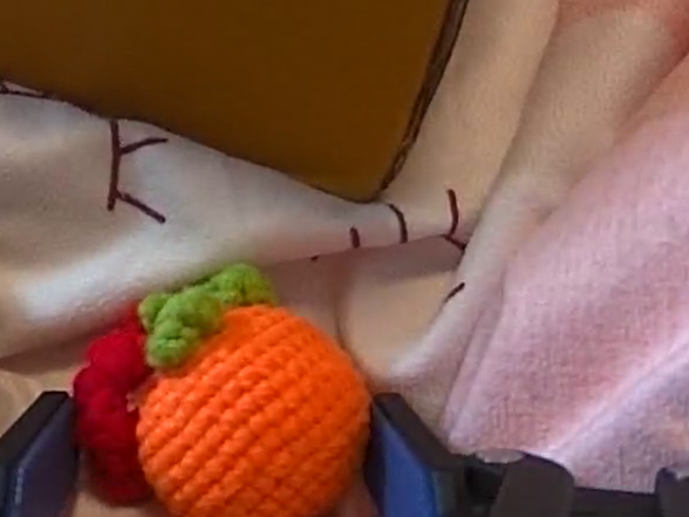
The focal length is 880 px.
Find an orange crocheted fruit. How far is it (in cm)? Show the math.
Location: (254, 434)
Opposite edges: (169, 511), (342, 351)
Apparent span = √((342 − 169)² + (511 − 351)²) = 236 px
True span ≈ 3.7 cm
Distance from the camera = focal length × true span / apparent span = 880 × 3.7 / 236 = 13.8 cm
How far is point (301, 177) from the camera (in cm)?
17.3
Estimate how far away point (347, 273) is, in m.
0.171
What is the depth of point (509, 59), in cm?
18.7
